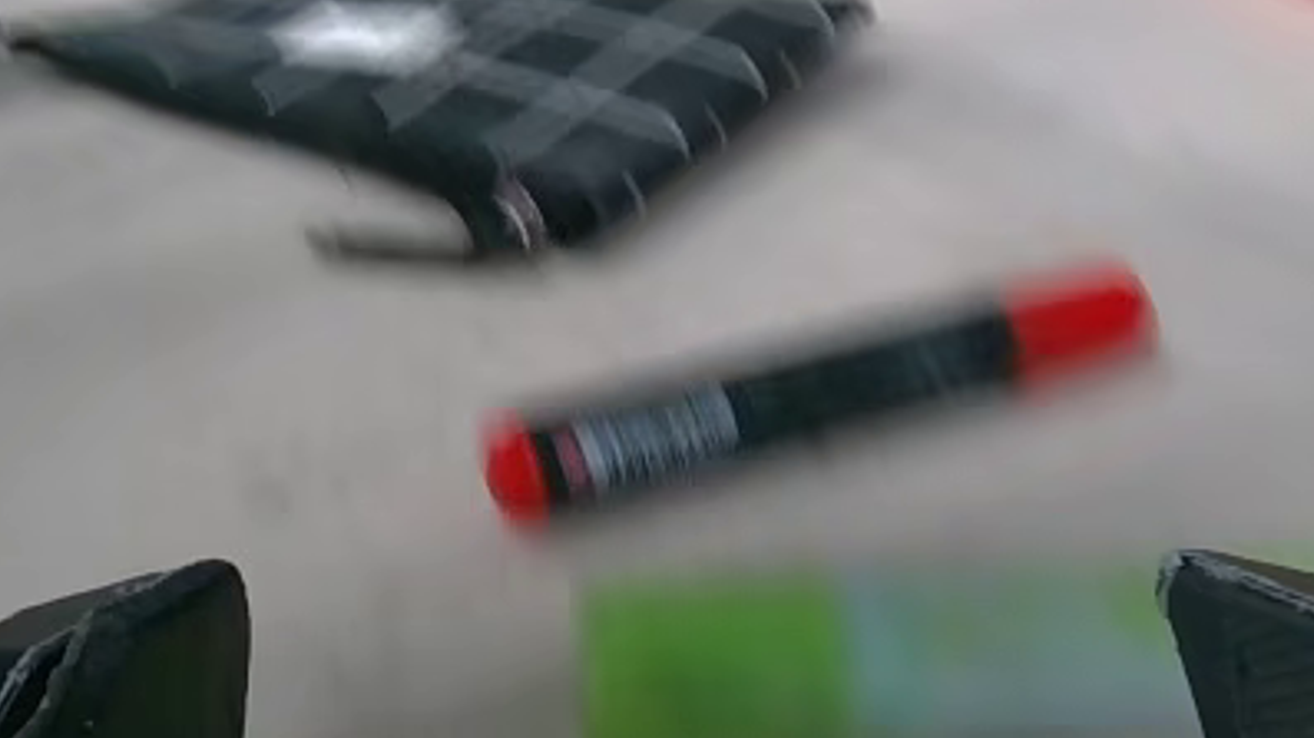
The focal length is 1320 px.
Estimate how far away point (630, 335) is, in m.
0.255
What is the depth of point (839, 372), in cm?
22.0
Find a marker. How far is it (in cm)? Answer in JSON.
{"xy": [819, 398], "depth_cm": 21.8}
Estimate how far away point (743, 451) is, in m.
0.215
